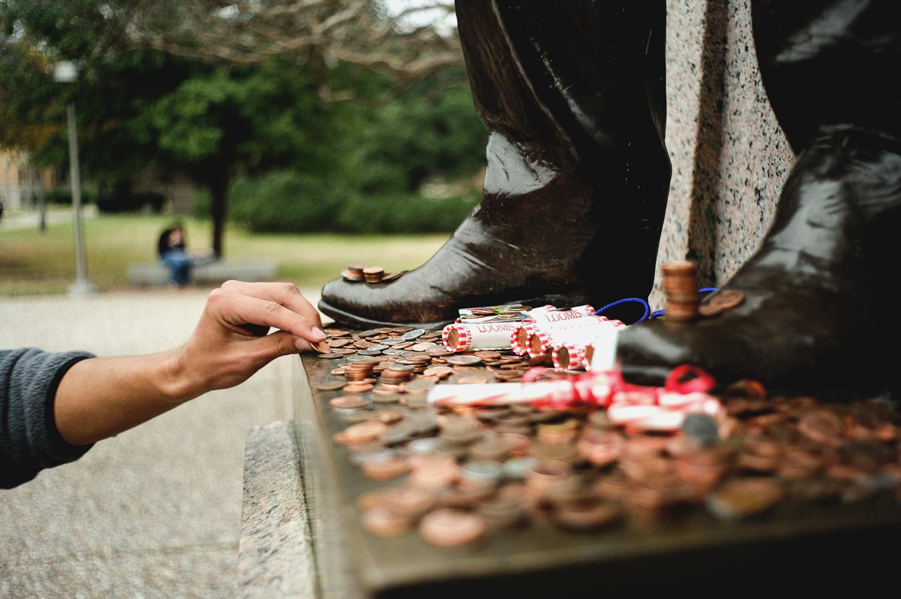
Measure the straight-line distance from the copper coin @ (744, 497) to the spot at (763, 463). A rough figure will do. approximately 2 cm
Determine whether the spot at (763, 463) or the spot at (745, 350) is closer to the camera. the spot at (763, 463)
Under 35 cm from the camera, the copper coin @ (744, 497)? yes
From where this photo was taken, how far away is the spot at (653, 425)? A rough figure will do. approximately 29 cm
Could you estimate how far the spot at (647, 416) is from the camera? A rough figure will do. approximately 29 cm
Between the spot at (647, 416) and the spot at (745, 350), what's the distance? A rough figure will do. approximately 4 cm
